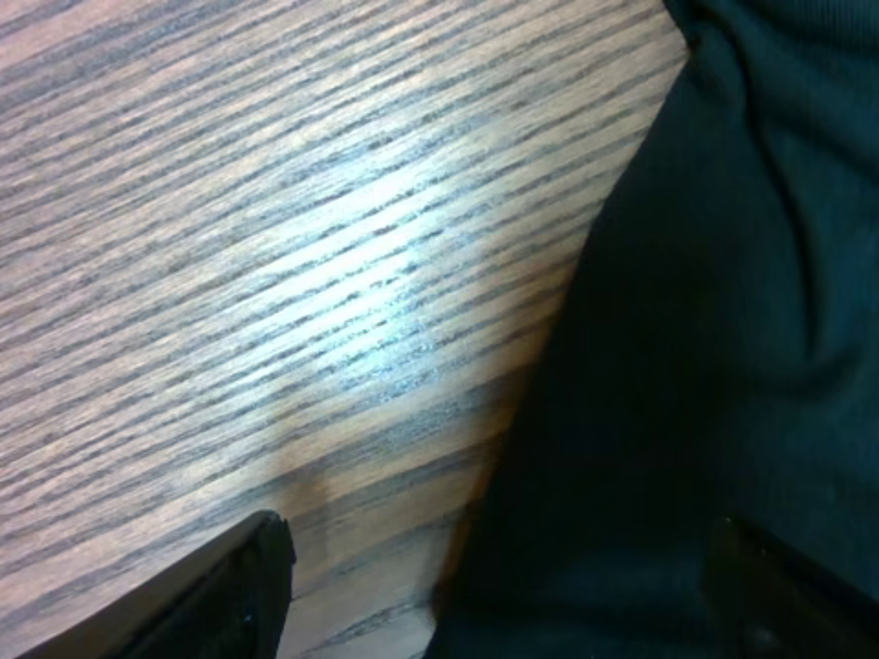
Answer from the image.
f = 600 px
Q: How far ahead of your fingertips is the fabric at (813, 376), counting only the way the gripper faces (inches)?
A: I'd say 0.9 inches.
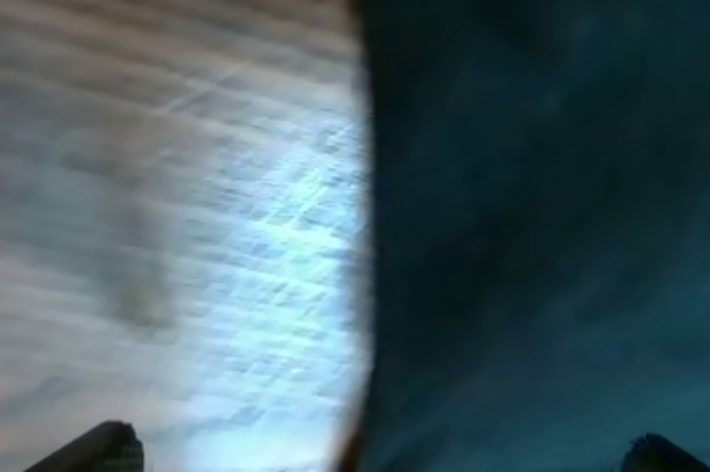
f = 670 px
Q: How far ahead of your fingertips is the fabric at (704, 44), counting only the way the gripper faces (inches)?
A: I'd say 0.6 inches.
